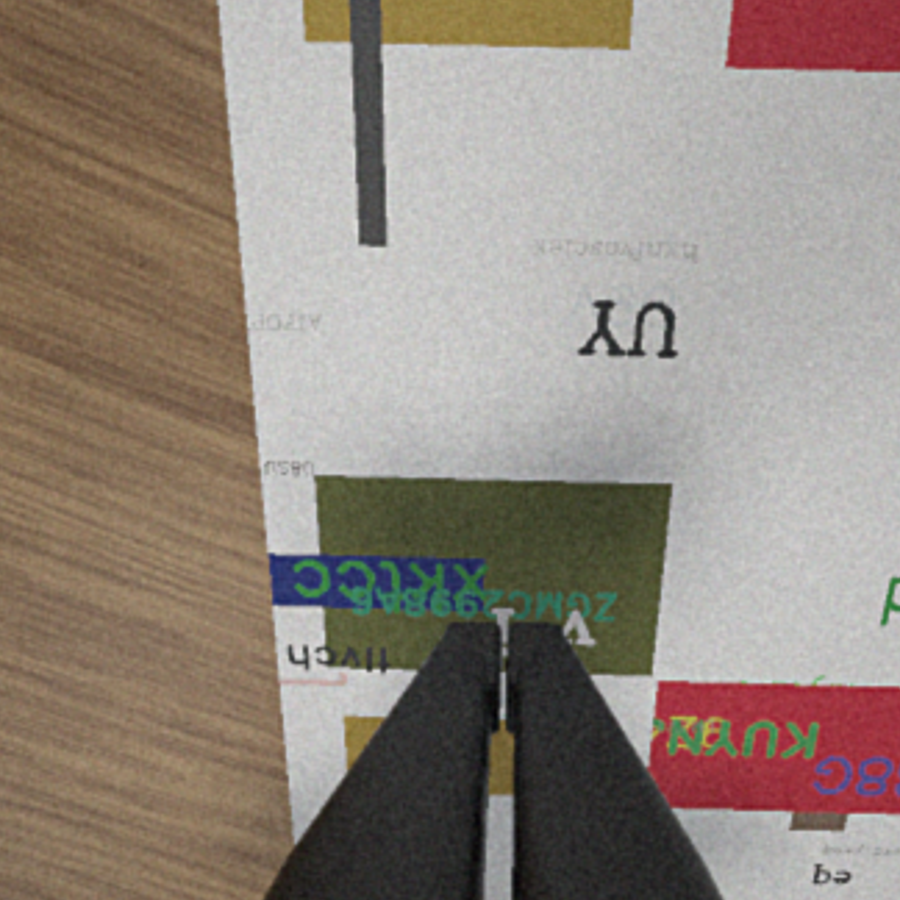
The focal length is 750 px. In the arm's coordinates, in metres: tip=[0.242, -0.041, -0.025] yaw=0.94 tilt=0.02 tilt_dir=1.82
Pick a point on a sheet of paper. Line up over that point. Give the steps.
Sheet of paper: pixel (837, 398)
Where the gripper would land: (505, 559)
Gap right in the image ~ 0.058 m
Gap up in the image ~ 0.031 m
Image right, in the arm's axes = (cos(yaw), sin(yaw)) = (cos(0.94), sin(0.94)) = (0.590, 0.808)
Image up, in the arm's axes = (-sin(yaw), cos(yaw)) = (-0.808, 0.590)
Move = gap right * image right + gap up * image up = 0.058 * (0.590, 0.808) + 0.031 * (-0.808, 0.590) = (0.009, 0.065) m
Target = tip + move = (0.242, -0.041) + (0.009, 0.065) = (0.251, 0.024) m
Distance to move = sqrt(0.009**2 + 0.065**2) = 0.066 m
Lined up before moving (within 0.02 m)? 0.066 >= 0.02, so no
